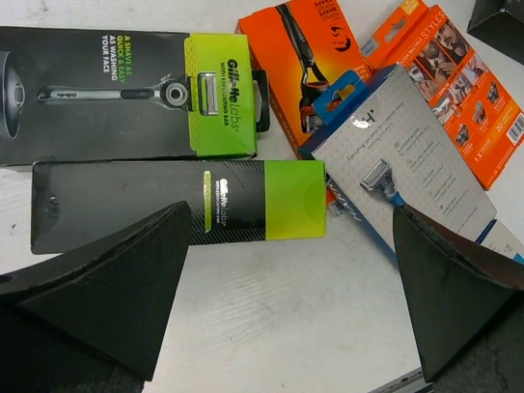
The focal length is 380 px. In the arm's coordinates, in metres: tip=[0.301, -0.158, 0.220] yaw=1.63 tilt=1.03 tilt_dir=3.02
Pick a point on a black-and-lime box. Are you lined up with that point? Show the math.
Black-and-lime box: at (90, 95)
Where the gripper would land if lowered straight down: (252, 210)
Offset right in the image ≈ -0.112 m
Offset up in the image ≈ 0.080 m
Image right, in the arm's axes = (cos(yaw), sin(yaw)) = (cos(1.63), sin(1.63)) = (-0.059, 0.998)
Image up, in the arm's axes = (-sin(yaw), cos(yaw)) = (-0.998, -0.059)
Move = offset right × image right + offset up × image up = -0.112 × (-0.059, 0.998) + 0.080 × (-0.998, -0.059) = (-0.073, -0.116) m
Target = tip + move = (0.301, -0.158) + (-0.073, -0.116) = (0.228, -0.274) m
Length of the move = √((-0.073)² + (-0.116)²) = 0.137 m
Lined up (within 0.02 m)? 0.137 ≥ 0.02, so no
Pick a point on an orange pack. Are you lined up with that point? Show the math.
Orange pack: at (484, 123)
Where the gripper would land if lowered straight down: (252, 210)
Offset right in the image ≈ 0.250 m
Offset up in the image ≈ 0.092 m
Image right, in the arm's axes = (cos(yaw), sin(yaw)) = (cos(1.63), sin(1.63)) = (-0.059, 0.998)
Image up, in the arm's axes = (-sin(yaw), cos(yaw)) = (-0.998, -0.059)
Move = offset right × image right + offset up × image up = 0.250 × (-0.059, 0.998) + 0.092 × (-0.998, -0.059) = (-0.107, 0.244) m
Target = tip + move = (0.301, -0.158) + (-0.107, 0.244) = (0.194, 0.086) m
Length of the move = √((-0.107)² + 0.244²) = 0.266 m
Lined up (within 0.02 m)? 0.266 ≥ 0.02, so no
